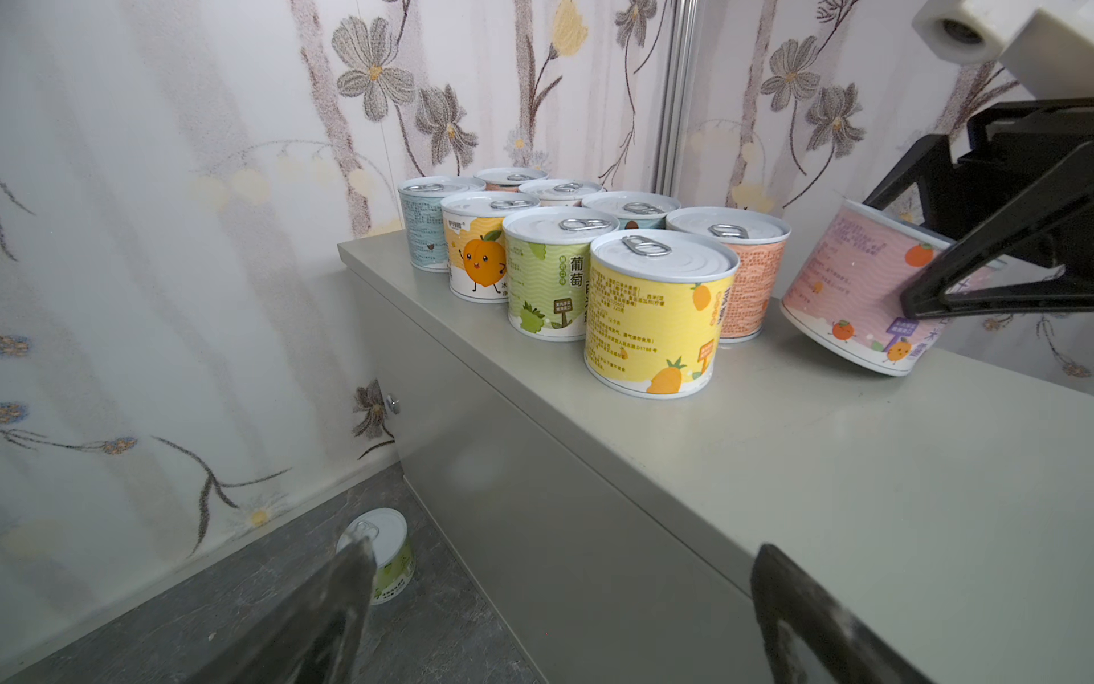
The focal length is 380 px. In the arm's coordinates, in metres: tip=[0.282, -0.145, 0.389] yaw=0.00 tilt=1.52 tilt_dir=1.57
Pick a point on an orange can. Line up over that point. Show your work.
Orange can: at (753, 277)
Where the gripper would land: (557, 630)
Error right in the image ≈ 0.116 m
Error up in the image ≈ 0.152 m
Image right, in the arm's axes = (cos(yaw), sin(yaw)) = (cos(0.00), sin(0.00)) = (1.000, 0.000)
Image up, in the arm's axes = (-sin(yaw), cos(yaw)) = (0.000, 1.000)
Move = error right × image right + error up × image up = 0.116 × (1.000, 0.000) + 0.152 × (0.000, 1.000) = (0.116, 0.152) m
New position = tip + move = (0.282, -0.145) + (0.116, 0.152) = (0.398, 0.007) m
Length of the move = √(0.116² + 0.152²) = 0.191 m
Already lined up (within 0.02 m)? 0.191 ≥ 0.02, so no
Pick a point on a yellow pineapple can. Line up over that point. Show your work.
Yellow pineapple can: at (656, 314)
Where the gripper would land: (557, 630)
Error right in the image ≈ 0.047 m
Error up in the image ≈ 0.099 m
Image right, in the arm's axes = (cos(yaw), sin(yaw)) = (cos(0.00), sin(0.00)) = (1.000, 0.000)
Image up, in the arm's axes = (-sin(yaw), cos(yaw)) = (0.000, 1.000)
Move = error right × image right + error up × image up = 0.047 × (1.000, 0.000) + 0.099 × (0.000, 1.000) = (0.047, 0.099) m
New position = tip + move = (0.282, -0.145) + (0.047, 0.099) = (0.329, -0.046) m
Length of the move = √(0.047² + 0.099²) = 0.110 m
Already lined up (within 0.02 m)? 0.110 ≥ 0.02, so no
